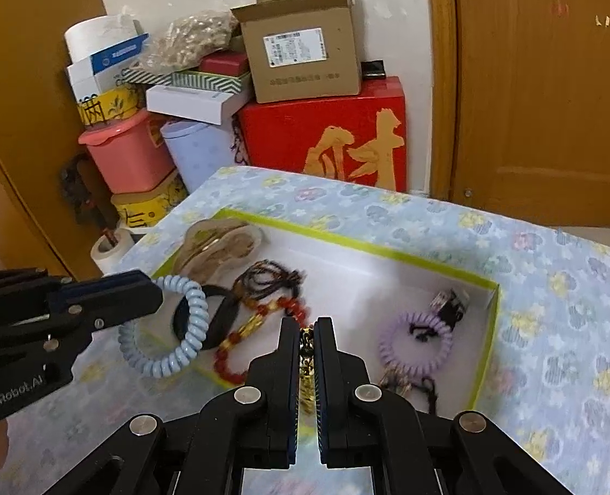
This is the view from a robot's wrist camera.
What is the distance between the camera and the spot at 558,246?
27.2 cm.
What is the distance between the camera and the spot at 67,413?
22.3 cm.
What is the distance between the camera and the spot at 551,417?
16.6 cm.
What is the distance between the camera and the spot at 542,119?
71.4 cm.
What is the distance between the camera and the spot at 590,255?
25.2 cm.
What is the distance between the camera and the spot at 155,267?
35.0 cm.
